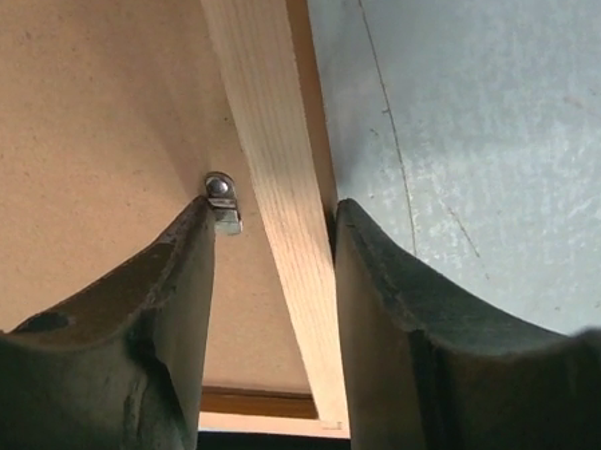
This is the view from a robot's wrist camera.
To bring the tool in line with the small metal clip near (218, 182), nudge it left.
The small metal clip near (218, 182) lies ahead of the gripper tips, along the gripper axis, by 0.5 cm.
